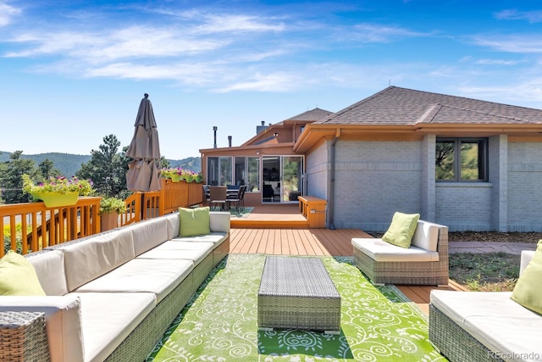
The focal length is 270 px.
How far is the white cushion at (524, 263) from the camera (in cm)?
228.0
